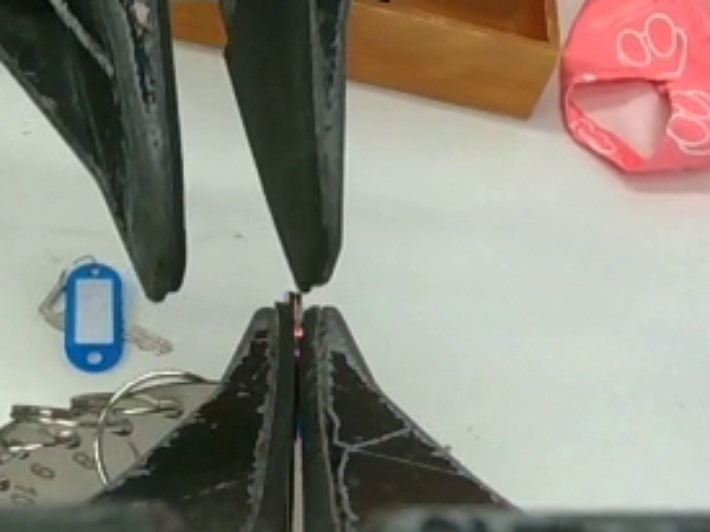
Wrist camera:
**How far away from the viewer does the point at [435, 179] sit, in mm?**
491

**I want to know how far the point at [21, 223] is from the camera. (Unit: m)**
0.414

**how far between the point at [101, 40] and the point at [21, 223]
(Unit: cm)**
27.5

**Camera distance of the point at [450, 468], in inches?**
3.5

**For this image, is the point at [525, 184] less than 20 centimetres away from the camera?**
No.

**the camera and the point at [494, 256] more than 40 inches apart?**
No.

